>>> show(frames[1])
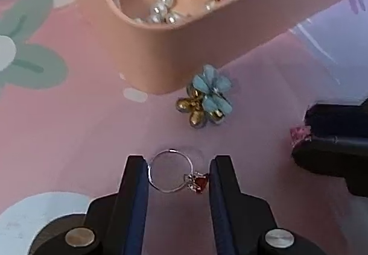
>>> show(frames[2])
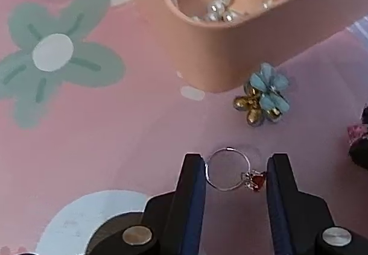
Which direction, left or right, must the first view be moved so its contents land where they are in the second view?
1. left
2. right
2
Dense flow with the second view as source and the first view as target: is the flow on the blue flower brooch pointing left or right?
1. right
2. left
2
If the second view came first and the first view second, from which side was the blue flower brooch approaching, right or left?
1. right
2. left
1
